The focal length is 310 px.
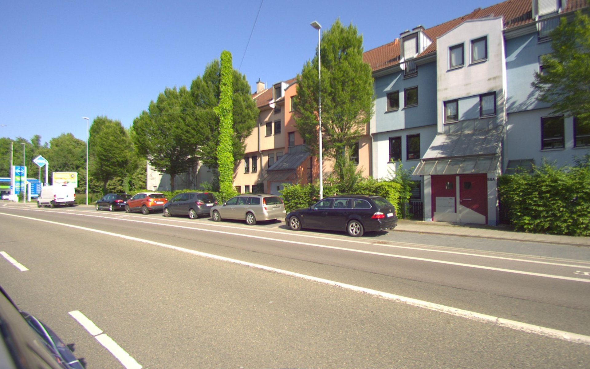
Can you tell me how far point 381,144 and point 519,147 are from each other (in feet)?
23.5

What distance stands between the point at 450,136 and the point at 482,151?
2.42 metres

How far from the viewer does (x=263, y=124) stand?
27418 mm

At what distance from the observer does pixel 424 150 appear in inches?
695

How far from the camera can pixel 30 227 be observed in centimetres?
1375

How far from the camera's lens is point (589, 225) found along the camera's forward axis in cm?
973

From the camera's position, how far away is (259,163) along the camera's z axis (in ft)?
92.2

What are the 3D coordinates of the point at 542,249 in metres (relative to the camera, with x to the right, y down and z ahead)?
(7.01, 1.79, 8.52)

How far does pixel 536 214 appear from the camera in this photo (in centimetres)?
1067

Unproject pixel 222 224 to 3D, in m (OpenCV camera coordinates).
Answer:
(-3.69, 2.16, 16.69)

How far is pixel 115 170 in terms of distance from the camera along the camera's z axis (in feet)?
109

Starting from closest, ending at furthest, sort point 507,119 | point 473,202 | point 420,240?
point 420,240 → point 473,202 → point 507,119

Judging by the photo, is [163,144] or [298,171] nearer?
[298,171]

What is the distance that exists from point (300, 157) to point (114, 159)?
2183cm

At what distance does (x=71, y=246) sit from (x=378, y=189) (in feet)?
39.3

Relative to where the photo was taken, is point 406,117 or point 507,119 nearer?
point 507,119

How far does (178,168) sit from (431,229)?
22639 millimetres

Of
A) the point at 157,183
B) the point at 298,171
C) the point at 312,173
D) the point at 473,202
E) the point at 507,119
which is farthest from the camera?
the point at 157,183

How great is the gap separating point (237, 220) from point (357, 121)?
26.8 feet

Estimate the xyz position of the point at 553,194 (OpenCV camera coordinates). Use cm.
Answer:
(893, 36, 1042)

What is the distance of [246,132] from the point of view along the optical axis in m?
24.1

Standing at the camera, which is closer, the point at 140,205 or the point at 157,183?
the point at 140,205

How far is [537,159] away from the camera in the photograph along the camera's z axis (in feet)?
46.1
